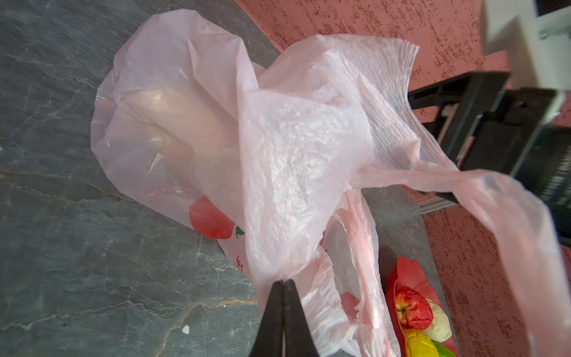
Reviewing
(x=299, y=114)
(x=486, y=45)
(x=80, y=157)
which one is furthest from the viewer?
(x=80, y=157)

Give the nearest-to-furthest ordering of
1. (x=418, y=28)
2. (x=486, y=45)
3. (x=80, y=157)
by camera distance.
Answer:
(x=486, y=45) → (x=80, y=157) → (x=418, y=28)

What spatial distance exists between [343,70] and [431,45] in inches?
21.39

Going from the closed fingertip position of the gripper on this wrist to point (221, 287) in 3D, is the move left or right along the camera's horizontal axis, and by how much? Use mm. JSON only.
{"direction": "left", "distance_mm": 63}

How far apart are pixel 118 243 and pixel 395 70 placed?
23.5cm

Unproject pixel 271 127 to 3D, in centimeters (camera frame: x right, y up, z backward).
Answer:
(-0.5, 2.0, -8.6)

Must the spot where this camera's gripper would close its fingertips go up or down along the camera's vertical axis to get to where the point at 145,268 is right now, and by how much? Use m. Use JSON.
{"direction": "down", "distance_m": 0.022}

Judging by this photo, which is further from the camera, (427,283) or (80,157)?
(427,283)

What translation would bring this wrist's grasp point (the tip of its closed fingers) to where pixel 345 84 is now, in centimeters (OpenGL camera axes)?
(3.4, 9.7, -1.3)

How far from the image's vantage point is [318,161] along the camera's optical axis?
9.7 cm

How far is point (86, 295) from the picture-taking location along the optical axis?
0.474 ft

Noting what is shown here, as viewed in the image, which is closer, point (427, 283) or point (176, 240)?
point (176, 240)

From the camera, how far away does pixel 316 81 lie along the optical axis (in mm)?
102

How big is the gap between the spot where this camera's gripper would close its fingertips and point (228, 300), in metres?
0.14

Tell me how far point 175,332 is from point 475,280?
910 mm

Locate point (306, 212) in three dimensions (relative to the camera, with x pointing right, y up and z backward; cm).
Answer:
(1.1, -1.5, -9.5)

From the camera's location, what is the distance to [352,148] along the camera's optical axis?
0.11 m

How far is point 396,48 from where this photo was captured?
116 mm

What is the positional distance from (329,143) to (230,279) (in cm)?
18.5

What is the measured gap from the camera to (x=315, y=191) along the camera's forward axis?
9.6cm

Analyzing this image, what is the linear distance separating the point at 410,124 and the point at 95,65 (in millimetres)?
293

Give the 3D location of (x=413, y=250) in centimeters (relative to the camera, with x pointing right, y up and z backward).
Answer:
(40.5, -21.1, -62.4)

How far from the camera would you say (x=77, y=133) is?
17.6 cm

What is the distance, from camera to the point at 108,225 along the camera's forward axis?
0.548 ft

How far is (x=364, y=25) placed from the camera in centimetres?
47.2

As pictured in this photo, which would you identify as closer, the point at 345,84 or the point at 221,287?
the point at 345,84

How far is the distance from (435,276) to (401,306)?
1.314ft
